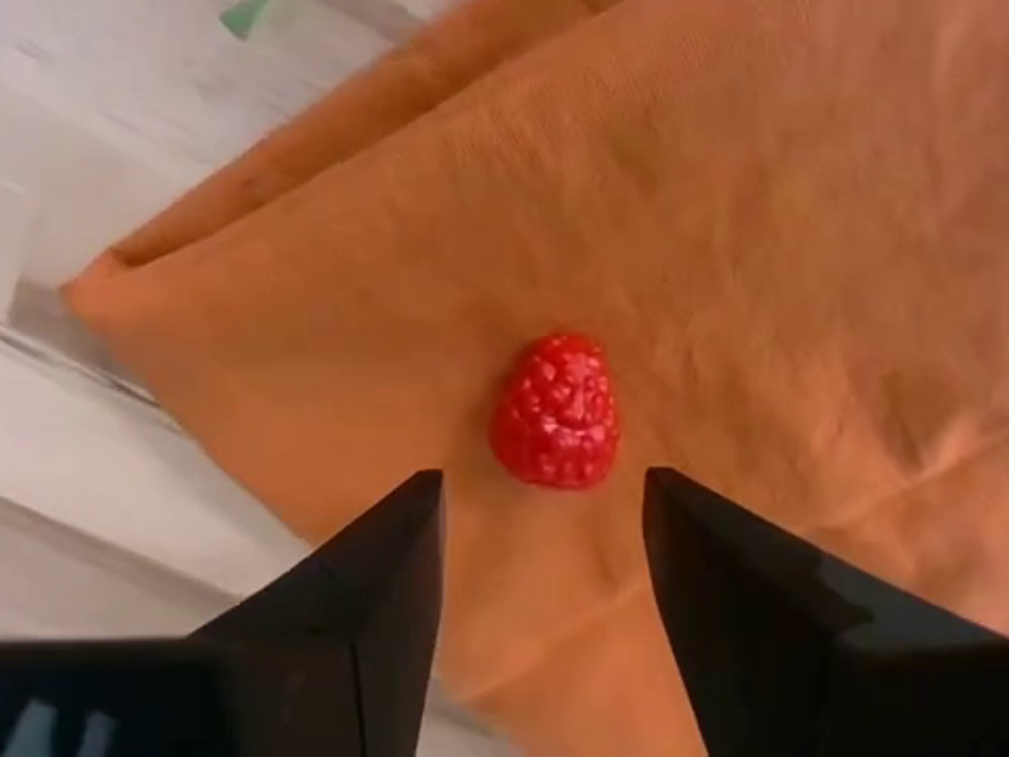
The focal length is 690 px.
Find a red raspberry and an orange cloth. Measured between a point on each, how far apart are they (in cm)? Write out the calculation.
Red raspberry: at (556, 423), depth ≈ 11.8 cm
Orange cloth: at (808, 192), depth ≈ 10.8 cm
Offset across the image ≈ 5.4 cm
Depth offset = 11.8 − 10.8 = 1.0 cm
Total distance = √(offset across the image² + depth offset²) = √(5.4² + 1.0²) = 5.5 cm
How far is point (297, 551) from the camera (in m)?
0.158
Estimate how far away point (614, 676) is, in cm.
17.0
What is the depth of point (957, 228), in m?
0.112
